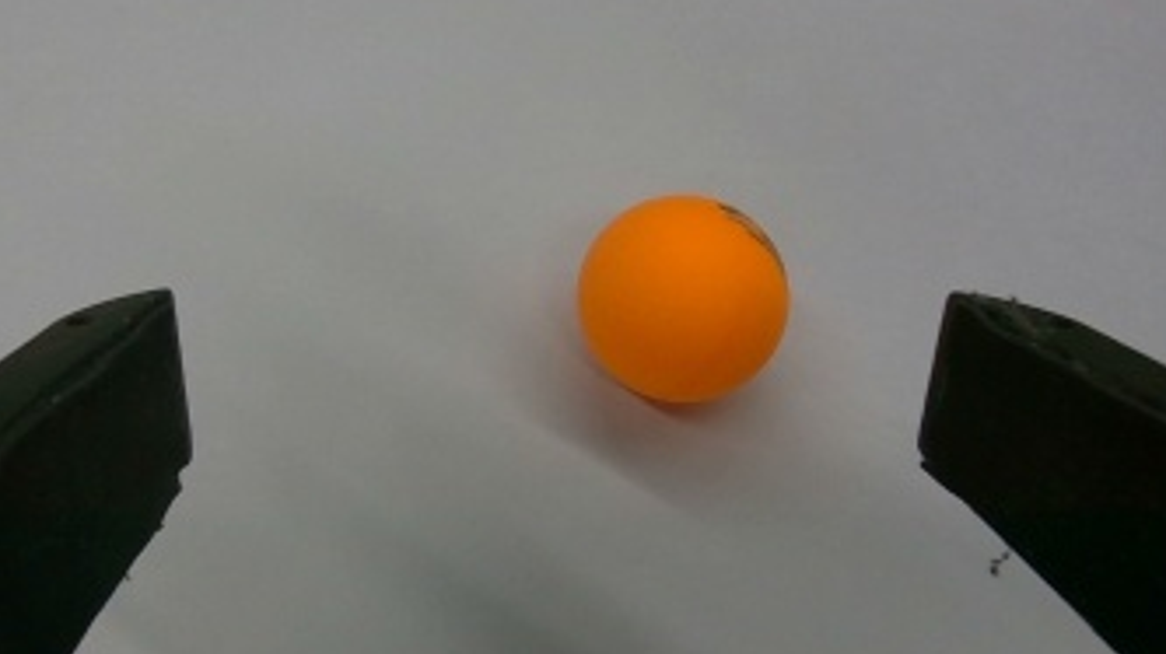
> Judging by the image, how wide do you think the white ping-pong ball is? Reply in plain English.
I can't find the white ping-pong ball in this picture.
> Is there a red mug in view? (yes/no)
No.
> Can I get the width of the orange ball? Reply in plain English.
Around 0.039 metres, I'd say.
